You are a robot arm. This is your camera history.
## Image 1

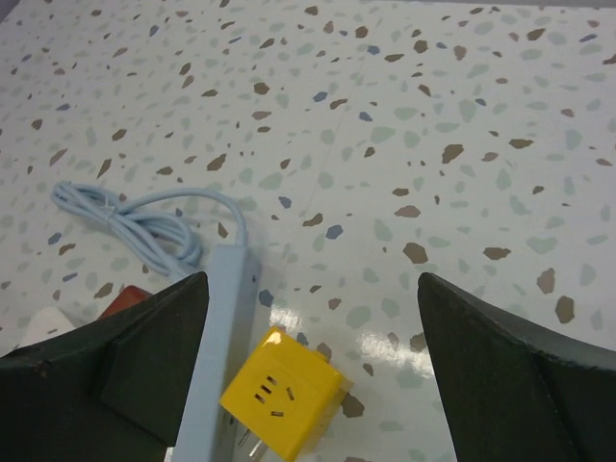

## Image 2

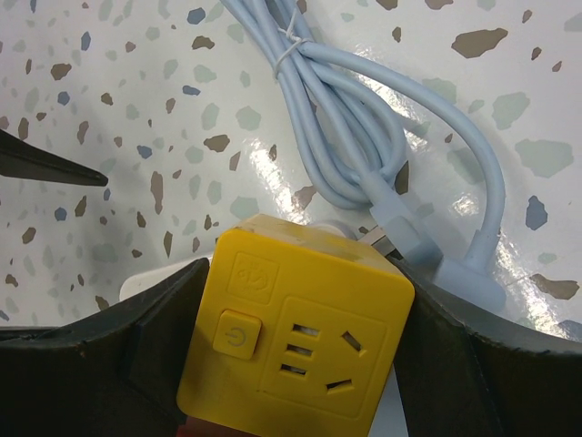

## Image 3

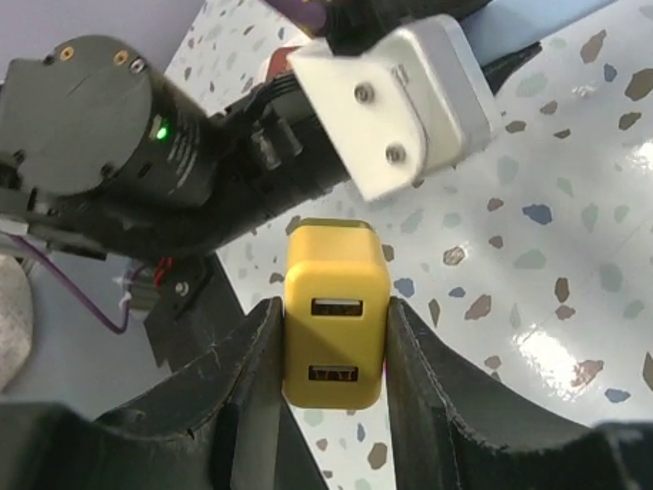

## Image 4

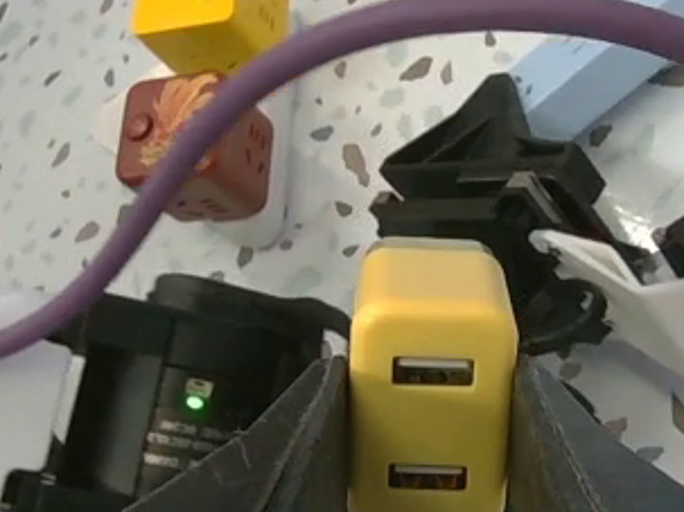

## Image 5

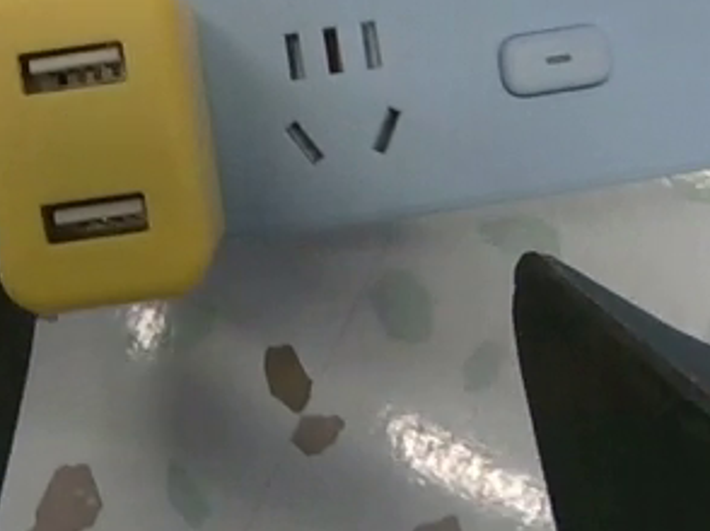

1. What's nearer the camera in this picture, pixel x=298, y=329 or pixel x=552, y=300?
pixel x=552, y=300
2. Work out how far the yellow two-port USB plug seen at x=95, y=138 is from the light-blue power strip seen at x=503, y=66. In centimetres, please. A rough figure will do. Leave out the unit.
8
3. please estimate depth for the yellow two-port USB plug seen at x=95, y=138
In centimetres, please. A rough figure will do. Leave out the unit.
11
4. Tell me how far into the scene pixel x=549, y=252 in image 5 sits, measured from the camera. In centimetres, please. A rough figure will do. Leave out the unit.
19
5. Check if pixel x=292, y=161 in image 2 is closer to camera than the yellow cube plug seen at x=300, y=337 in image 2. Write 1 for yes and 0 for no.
0
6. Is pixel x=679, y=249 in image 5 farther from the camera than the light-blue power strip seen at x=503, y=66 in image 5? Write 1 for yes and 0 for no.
1
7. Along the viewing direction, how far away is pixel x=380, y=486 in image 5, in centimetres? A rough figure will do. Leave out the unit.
20
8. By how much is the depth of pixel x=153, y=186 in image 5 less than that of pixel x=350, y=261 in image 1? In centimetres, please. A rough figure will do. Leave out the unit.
21
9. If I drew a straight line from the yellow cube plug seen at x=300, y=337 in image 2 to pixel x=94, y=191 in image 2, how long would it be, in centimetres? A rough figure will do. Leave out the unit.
26
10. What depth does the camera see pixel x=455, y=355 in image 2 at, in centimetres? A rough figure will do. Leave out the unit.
8
